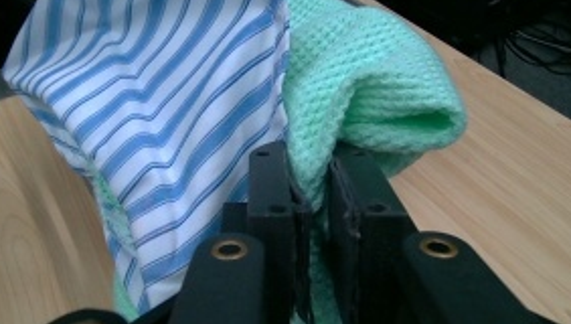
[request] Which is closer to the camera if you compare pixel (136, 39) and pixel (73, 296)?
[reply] Pixel (136, 39)
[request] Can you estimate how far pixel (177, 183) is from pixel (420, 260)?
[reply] 58 millimeters
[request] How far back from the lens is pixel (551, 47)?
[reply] 1735 millimeters
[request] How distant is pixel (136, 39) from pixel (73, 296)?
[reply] 228 millimeters
